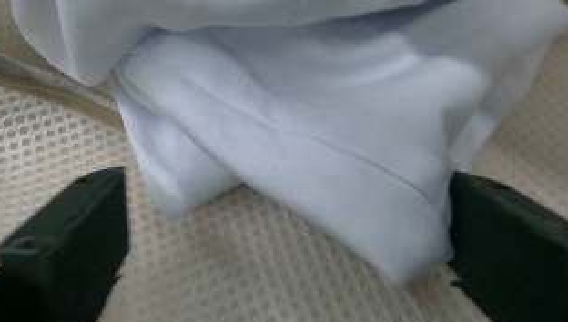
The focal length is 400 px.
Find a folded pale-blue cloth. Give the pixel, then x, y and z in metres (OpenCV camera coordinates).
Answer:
[297,97], at (0.003, -0.015, 0.094)

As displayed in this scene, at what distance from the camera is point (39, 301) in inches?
2.33

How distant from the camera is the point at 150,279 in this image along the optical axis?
0.099m

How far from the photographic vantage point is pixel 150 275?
10.0 cm

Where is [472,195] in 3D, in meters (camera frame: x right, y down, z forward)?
(0.039, 0.007, 0.086)

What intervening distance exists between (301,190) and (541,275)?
45 millimetres

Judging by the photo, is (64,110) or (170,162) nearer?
(170,162)

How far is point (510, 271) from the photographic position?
0.075 m

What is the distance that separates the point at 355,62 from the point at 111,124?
0.078 metres

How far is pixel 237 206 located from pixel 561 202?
8.5cm

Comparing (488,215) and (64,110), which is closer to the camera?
(488,215)

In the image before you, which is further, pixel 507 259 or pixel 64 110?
pixel 64 110

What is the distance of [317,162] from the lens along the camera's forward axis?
0.291 feet

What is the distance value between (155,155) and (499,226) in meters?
0.079

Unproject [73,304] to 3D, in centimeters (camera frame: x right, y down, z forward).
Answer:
(-3.7, 2.5, 6.5)

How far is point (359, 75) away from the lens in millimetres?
97

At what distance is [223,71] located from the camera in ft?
0.313

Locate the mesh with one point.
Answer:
(270, 315)

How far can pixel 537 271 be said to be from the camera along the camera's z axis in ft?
0.231
